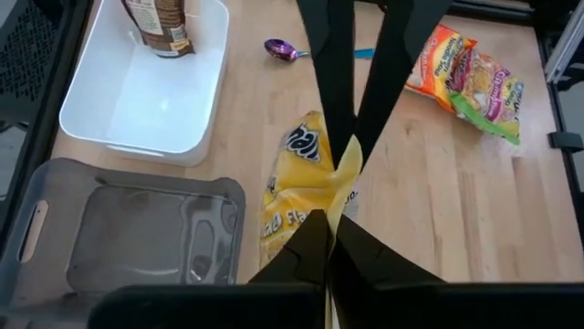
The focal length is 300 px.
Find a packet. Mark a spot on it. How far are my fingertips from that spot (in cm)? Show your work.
Where the fingertips would meet: at (321, 219), depth ≈ 11.0 cm
Packet: at (485, 88), depth ≈ 41.5 cm
Forward = object depth - fingertip depth = 41.5 - 11.0 = 30.5 cm
Right of the fingertips ≈ 26.1 cm
Down from the fingertips ≈ -13.1 cm
Total distance = √(forward² + right² + down²) = √(30.5² + 26.1² + (-13.1)²) = 42.2 cm
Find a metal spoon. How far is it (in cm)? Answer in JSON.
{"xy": [280, 49], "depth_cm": 41.6}
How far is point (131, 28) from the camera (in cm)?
37.9
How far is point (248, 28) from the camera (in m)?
0.438
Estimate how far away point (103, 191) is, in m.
0.345
